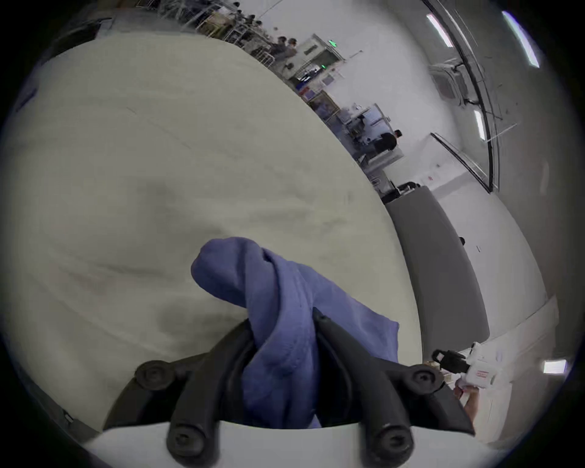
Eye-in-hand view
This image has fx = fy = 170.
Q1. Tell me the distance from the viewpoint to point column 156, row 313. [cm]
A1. About 10.2 centimeters

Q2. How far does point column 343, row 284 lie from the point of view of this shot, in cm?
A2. About 33.1 centimeters

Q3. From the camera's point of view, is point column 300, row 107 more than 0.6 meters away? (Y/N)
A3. Y

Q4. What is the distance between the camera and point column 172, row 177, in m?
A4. About 0.152 meters

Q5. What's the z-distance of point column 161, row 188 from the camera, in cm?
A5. About 14.0 centimeters

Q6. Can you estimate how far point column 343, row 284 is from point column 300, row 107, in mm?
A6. About 935 millimeters

